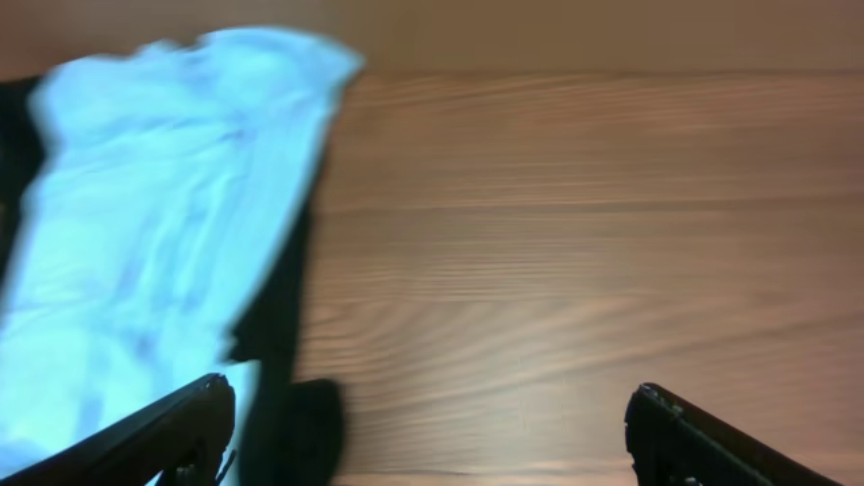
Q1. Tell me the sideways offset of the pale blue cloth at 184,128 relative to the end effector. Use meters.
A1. left 0.217 meters

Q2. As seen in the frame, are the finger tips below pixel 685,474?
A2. no

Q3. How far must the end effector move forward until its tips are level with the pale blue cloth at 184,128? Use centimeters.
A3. 31.3 centimeters

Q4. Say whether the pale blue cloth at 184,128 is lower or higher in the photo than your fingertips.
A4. higher

